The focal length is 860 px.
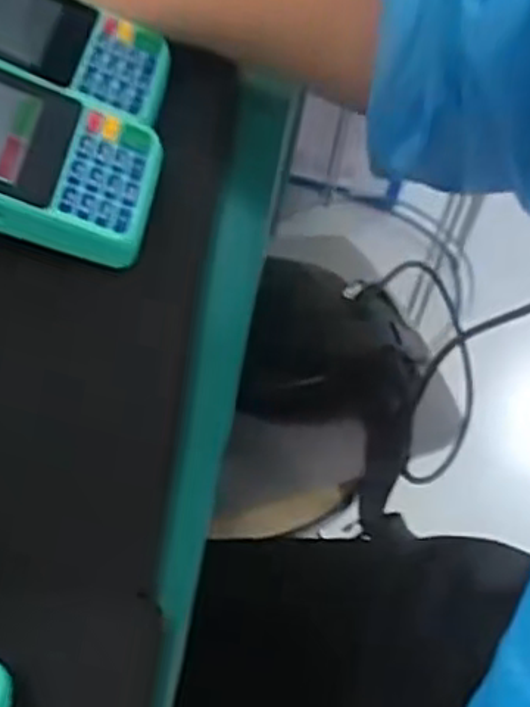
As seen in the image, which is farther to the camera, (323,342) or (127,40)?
(323,342)

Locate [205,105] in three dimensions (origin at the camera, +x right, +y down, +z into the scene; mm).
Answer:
(-32, -128, 465)

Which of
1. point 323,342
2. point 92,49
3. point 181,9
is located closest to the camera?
point 92,49

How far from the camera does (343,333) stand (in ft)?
2.12

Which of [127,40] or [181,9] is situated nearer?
[127,40]

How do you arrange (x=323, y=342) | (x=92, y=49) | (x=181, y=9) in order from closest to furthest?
(x=92, y=49) < (x=181, y=9) < (x=323, y=342)

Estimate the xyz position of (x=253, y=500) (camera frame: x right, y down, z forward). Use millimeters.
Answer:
(-10, 120, 686)

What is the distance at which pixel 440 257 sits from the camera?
1.53 metres

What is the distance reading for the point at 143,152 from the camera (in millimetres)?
412

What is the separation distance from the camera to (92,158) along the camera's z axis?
399 mm

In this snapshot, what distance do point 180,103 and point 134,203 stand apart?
3.51 inches

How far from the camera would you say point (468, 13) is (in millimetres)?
352

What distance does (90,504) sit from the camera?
431 mm

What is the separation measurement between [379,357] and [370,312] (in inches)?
1.39

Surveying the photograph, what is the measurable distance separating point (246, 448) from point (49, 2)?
0.35m

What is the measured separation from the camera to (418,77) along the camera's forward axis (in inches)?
14.65

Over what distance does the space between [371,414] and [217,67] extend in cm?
30.1

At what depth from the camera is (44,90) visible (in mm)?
411

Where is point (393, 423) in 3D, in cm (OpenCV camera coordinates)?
(9.9, 5.6, 67.2)

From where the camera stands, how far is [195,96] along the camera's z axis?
466mm

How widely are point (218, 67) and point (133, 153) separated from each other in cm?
9.8

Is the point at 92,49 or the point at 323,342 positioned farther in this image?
the point at 323,342

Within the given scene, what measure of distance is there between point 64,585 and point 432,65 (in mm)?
302
